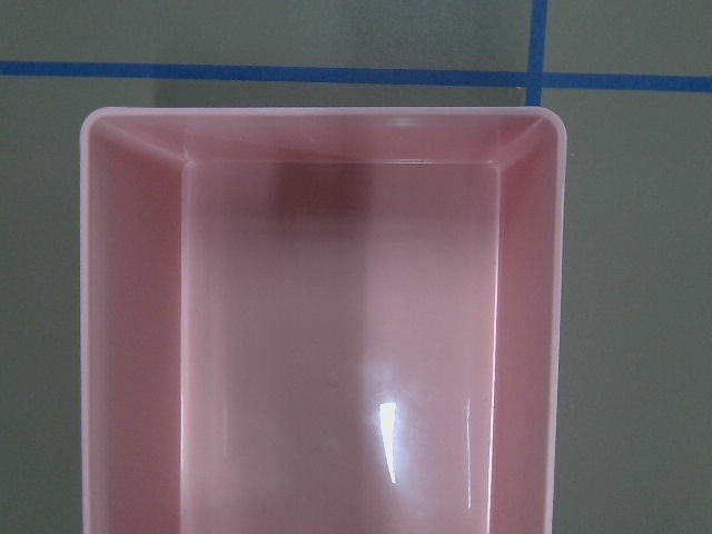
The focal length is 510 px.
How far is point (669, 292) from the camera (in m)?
0.35
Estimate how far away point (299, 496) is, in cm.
36.9
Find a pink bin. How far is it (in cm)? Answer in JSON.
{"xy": [323, 288], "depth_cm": 36.2}
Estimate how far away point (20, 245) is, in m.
0.38
